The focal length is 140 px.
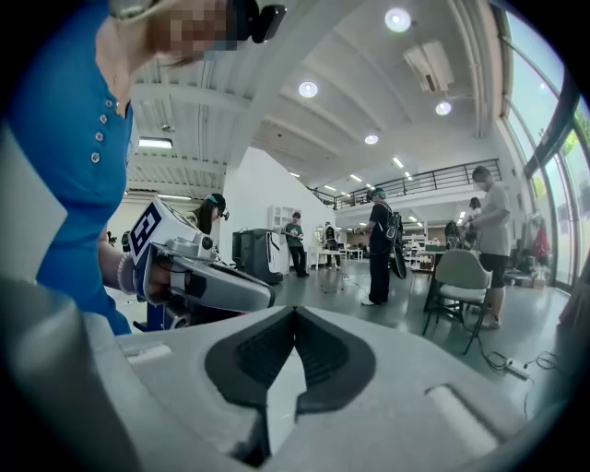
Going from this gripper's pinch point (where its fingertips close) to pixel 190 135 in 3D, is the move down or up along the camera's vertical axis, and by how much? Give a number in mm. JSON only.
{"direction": "up", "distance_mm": 1794}

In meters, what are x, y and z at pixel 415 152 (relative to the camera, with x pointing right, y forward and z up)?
(5.101, 4.315, 3.662)

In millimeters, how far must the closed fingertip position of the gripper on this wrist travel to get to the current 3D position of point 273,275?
2532

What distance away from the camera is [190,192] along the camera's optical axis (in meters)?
3.855

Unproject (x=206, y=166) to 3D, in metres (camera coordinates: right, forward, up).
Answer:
(-2.050, 2.623, 1.619)

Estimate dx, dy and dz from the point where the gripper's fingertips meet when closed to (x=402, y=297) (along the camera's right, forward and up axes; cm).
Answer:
(168.0, 167.9, -89.0)

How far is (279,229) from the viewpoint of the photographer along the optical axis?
3812mm

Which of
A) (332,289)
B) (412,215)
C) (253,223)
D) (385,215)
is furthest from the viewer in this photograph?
(412,215)

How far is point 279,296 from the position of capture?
79.89 inches

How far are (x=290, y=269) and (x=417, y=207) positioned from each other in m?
5.491

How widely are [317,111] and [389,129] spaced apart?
3251mm

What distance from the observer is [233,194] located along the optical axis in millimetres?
2683

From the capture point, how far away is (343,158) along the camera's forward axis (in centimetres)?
684.0

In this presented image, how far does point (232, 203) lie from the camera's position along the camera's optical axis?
2676mm

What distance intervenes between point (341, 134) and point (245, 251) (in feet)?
21.828

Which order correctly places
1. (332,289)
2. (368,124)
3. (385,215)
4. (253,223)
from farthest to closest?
(368,124) > (253,223) > (332,289) > (385,215)

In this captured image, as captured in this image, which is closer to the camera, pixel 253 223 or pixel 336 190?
pixel 253 223

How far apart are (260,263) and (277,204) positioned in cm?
212.6

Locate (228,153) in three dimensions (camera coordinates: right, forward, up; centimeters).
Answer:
(-140.4, 243.2, 173.2)

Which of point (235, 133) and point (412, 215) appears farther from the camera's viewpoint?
point (412, 215)

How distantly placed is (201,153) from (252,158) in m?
1.493

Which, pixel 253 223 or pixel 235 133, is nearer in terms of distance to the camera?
pixel 235 133

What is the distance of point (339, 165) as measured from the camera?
7.057 m

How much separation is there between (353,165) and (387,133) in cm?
232.3

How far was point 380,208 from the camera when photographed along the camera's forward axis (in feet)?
5.362

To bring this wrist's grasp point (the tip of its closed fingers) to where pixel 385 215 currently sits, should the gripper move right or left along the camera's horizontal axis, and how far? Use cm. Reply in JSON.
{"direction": "right", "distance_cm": 115.4}

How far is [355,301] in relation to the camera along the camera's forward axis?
1.802 meters
